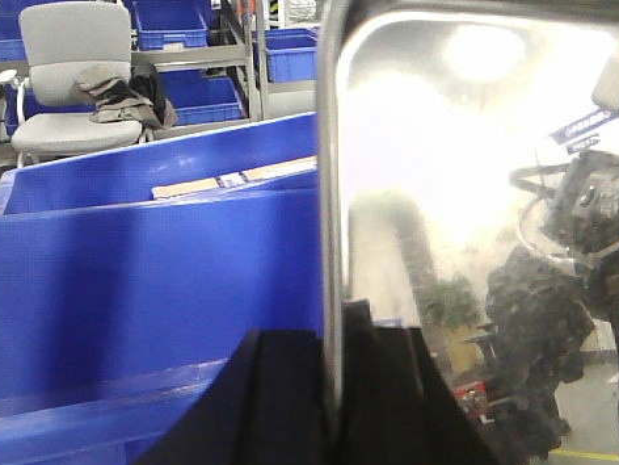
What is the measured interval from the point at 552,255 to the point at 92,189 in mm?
703

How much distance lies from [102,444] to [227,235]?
12.74 inches

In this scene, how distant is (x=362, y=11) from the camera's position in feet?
0.486

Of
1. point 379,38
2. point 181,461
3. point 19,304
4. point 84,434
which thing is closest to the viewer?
point 181,461

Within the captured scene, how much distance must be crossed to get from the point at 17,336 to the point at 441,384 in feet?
1.829

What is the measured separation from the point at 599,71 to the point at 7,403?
1.889 ft

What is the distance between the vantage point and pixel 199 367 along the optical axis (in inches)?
24.24

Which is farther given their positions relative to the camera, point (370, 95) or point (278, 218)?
point (278, 218)

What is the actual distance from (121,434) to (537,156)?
0.223 meters

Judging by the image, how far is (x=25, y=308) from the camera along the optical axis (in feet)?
1.896

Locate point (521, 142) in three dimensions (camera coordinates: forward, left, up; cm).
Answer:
(16.8, -5.5, 2.4)

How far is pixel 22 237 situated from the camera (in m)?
0.560

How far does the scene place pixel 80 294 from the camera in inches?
23.09

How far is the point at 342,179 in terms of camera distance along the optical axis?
0.156 metres

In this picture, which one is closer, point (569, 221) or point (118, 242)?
point (569, 221)

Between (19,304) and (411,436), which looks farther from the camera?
(19,304)

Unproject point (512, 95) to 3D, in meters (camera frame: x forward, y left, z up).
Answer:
(0.165, -0.052, 0.035)

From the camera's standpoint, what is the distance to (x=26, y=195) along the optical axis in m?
0.721

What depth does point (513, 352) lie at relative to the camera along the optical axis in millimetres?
176

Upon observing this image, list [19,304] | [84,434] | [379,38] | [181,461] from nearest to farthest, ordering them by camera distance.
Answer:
1. [181,461]
2. [379,38]
3. [84,434]
4. [19,304]

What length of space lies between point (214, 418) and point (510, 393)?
0.364ft

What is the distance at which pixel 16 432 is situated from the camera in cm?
29.1

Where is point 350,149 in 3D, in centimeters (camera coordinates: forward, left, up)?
(15.7, -1.0, 2.0)
